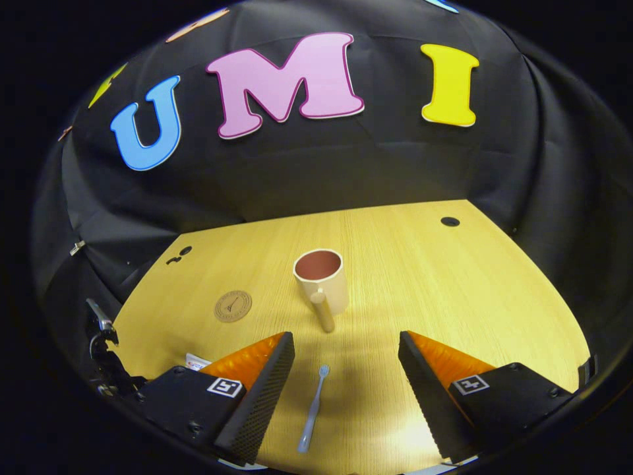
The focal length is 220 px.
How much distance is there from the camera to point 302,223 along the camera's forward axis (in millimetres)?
618

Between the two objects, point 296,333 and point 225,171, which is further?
point 225,171

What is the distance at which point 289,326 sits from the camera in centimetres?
31.8

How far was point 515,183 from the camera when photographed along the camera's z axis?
42.8cm

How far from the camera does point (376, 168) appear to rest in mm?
520

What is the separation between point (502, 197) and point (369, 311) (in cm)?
60.7

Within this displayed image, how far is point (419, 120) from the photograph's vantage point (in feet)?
1.327

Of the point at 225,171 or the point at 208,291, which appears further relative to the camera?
the point at 225,171

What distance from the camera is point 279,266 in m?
0.466

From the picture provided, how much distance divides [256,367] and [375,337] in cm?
22.8

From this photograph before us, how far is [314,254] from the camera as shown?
0.333 m

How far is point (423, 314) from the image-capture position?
10.93 inches

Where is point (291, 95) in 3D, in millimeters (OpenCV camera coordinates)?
(-70, -371, 382)

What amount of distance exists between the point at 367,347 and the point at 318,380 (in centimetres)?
8.9

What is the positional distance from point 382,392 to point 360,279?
0.233m

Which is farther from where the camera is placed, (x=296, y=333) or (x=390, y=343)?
(x=296, y=333)

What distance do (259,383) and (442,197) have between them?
68.1 cm

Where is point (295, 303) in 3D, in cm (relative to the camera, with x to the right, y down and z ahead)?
(-3.9, 13.4, 36.2)

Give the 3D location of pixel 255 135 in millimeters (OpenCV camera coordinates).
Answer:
(-160, -286, 457)

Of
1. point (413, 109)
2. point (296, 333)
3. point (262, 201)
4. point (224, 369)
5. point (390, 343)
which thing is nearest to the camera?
point (224, 369)

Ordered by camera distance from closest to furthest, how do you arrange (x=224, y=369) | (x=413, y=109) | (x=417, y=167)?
(x=224, y=369) → (x=413, y=109) → (x=417, y=167)

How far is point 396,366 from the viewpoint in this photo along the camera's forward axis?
21.6 centimetres

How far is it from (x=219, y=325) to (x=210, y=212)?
1.480 ft
